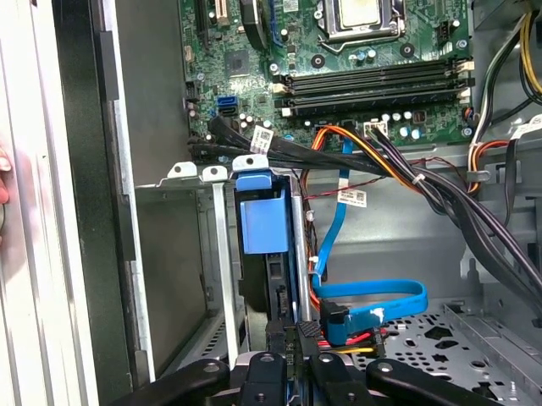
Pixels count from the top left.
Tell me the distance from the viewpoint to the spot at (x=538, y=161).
In this image, the depth of the spot at (x=538, y=161) is roughly 20.9cm.
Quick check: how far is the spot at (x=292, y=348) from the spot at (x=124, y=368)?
In the real scene, the spot at (x=292, y=348) and the spot at (x=124, y=368) are separated by 8.3cm, point to point.
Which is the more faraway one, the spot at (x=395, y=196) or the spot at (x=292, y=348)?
Of the spot at (x=395, y=196) and the spot at (x=292, y=348), the camera is farther from the spot at (x=395, y=196).
